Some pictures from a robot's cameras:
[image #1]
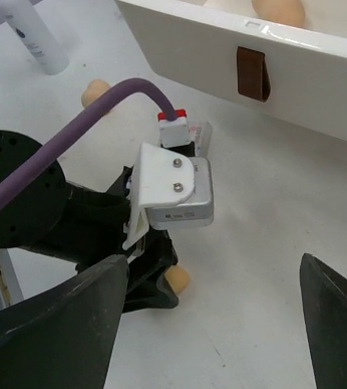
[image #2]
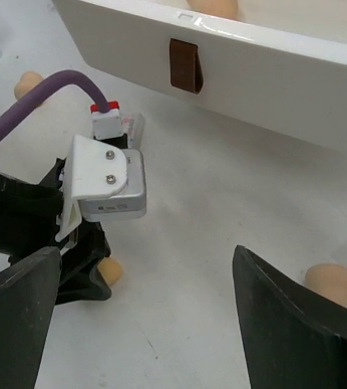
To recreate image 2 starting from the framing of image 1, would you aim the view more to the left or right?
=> Right
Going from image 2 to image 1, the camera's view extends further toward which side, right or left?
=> Left
